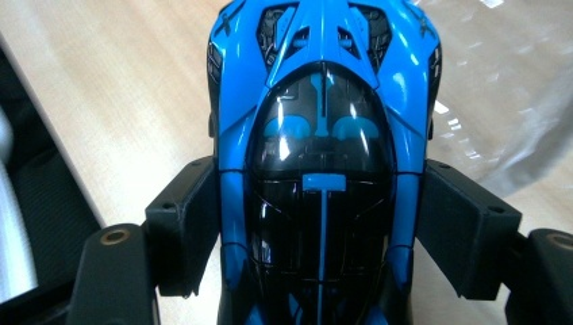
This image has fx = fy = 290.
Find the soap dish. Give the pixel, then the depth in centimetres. No soap dish in view.
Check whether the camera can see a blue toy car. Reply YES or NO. YES.
